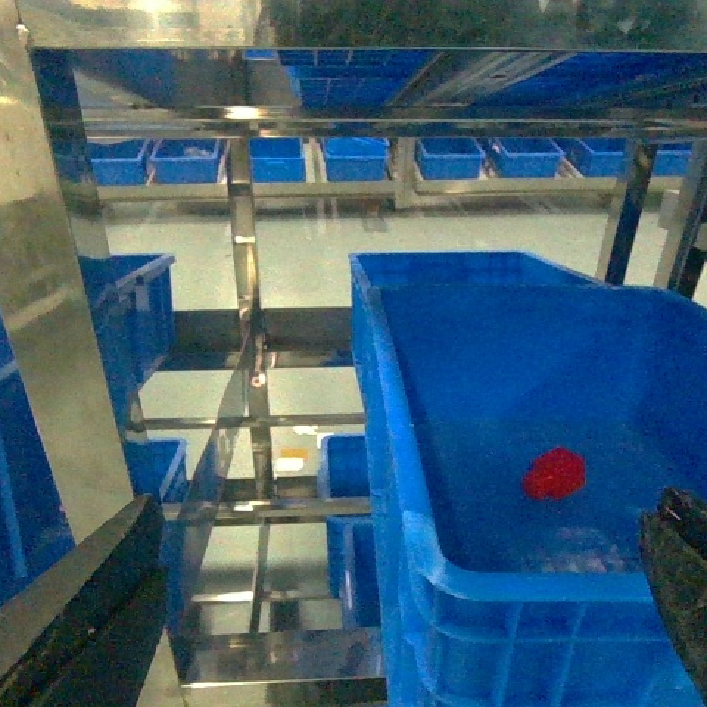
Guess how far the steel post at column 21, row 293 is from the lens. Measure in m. The steel post at column 21, row 293 sits 0.242 m from the camera.
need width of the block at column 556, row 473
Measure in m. The span of the block at column 556, row 473 from edge to edge is 0.056 m.
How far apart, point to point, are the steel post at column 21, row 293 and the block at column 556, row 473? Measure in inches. Between the steel post at column 21, row 293 and the block at column 556, row 473, the distance is 18.6 in.
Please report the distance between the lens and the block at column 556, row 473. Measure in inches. The block at column 556, row 473 lies at roughly 22.0 in from the camera.
